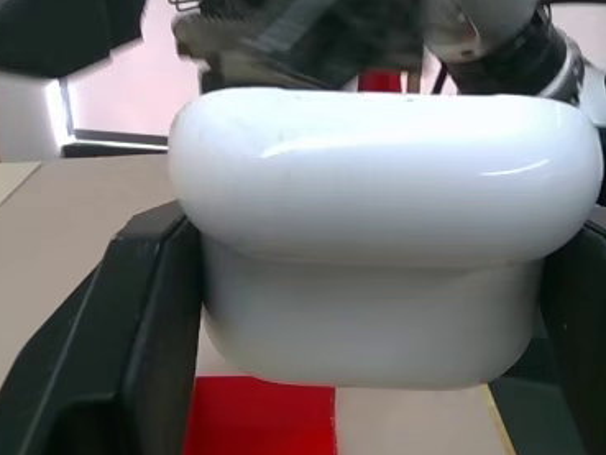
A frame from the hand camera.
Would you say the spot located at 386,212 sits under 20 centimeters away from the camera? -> yes
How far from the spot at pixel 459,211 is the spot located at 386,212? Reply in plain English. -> Between the spot located at 386,212 and the spot at pixel 459,211, the distance is 0.8 centimeters.
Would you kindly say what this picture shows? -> It shows a glossy white object with a thick rounded rim between two dark gripper fingers, with a light tabletop and a red patch beneath it.
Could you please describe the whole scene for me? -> A smooth, glossy white object with a bulging rim sits between the dark fingers of a gripper in the foreground. Below and behind it is a light beige surface with a bright red, straight-edged patch. Blurry dark and grey equipment, which looks like parts of a robot, is visible at the top against a pale background.
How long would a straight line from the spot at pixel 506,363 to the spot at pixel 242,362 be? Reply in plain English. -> The distance separating the spot at pixel 506,363 and the spot at pixel 242,362 is roughly 3.9 centimeters.
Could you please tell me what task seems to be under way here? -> A gripper seems to be holding a white, rounded object above a table, perhaps to move it or set it down.
